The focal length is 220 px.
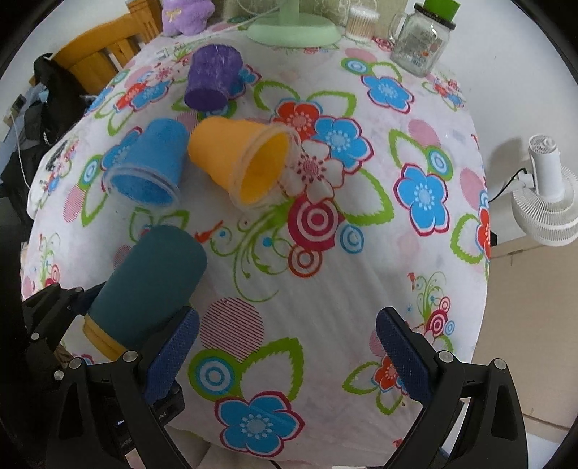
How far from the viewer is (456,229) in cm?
20.8

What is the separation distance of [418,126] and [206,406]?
1.389ft

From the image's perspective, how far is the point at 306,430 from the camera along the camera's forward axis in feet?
0.550

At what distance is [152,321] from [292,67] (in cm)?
35.3

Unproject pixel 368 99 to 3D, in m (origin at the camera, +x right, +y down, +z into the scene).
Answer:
(0.111, -0.201, 0.239)

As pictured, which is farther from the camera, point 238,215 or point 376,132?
point 376,132

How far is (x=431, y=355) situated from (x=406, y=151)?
241 millimetres

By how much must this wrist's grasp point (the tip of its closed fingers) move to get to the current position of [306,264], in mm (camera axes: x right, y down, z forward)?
(16, -21, 69)

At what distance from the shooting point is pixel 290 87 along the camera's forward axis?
24.0 cm

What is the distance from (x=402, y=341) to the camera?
0.270ft

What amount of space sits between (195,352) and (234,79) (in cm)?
30.9

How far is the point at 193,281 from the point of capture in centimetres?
15.7

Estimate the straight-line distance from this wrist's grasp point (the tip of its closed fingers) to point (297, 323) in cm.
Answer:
6.8

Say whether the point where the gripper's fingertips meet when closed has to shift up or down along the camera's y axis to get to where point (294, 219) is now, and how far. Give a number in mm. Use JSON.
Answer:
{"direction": "up", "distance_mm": 62}

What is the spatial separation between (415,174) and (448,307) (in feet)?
0.514

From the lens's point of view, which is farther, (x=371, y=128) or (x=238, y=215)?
(x=371, y=128)

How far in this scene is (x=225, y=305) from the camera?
19.0cm

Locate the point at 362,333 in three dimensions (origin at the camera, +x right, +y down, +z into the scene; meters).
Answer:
(0.069, 0.080, 0.187)

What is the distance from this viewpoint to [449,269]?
19.9 cm

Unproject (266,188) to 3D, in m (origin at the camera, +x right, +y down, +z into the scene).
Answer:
(-0.019, -0.054, 0.203)

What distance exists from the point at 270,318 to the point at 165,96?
1.115 ft

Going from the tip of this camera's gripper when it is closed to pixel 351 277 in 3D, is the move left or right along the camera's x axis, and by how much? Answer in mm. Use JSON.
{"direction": "right", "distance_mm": 57}

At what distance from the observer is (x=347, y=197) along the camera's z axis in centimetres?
21.0

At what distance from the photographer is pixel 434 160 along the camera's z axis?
8.82 inches
